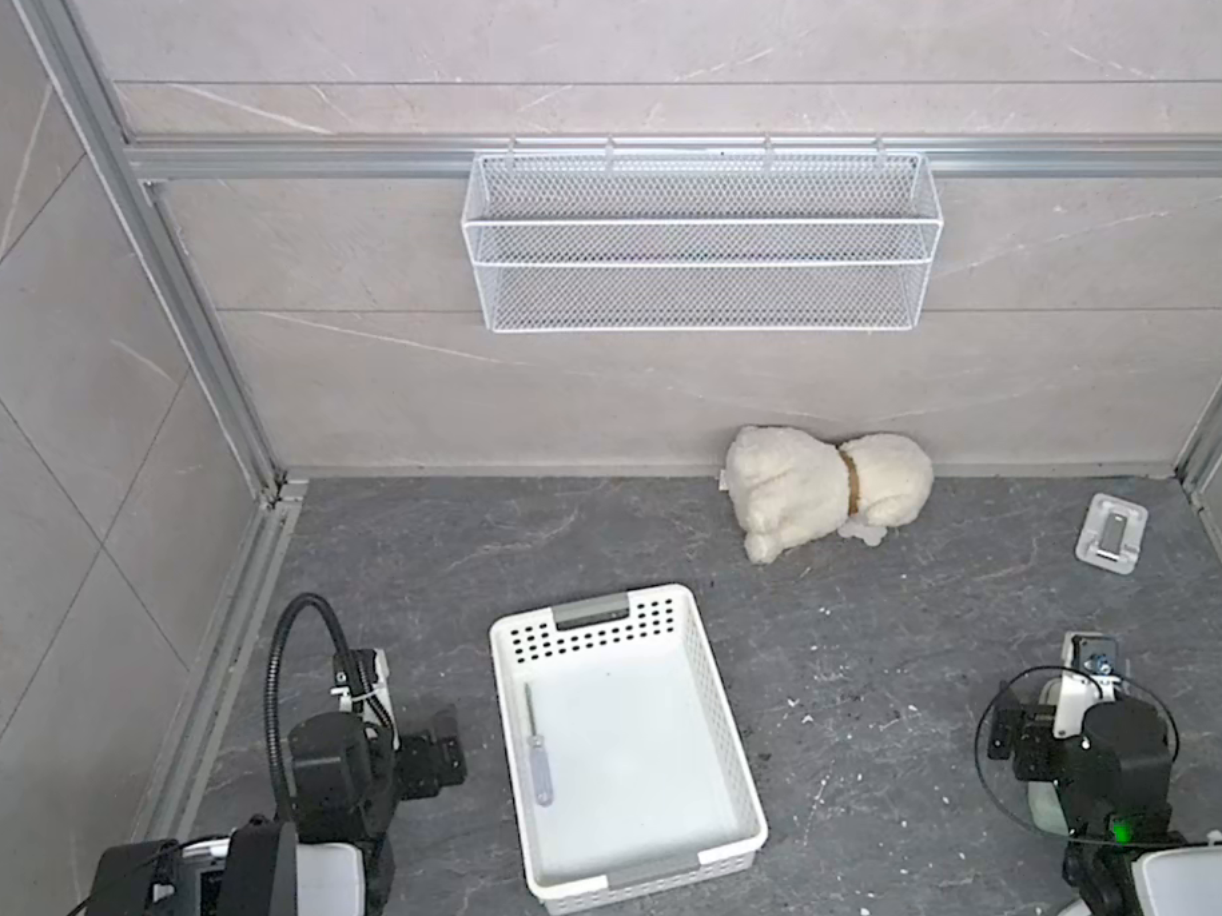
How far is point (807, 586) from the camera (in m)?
1.127
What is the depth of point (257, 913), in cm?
47.7
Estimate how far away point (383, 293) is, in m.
1.072
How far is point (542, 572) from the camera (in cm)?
114.4
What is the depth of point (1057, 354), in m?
1.131
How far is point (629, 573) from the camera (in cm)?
113.9
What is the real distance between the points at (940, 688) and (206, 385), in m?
0.894
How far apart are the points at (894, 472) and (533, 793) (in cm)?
53.4
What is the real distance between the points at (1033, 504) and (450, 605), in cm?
71.7
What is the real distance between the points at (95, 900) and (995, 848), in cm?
74.3
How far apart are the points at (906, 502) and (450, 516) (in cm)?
54.7
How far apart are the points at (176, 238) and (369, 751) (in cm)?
60.7
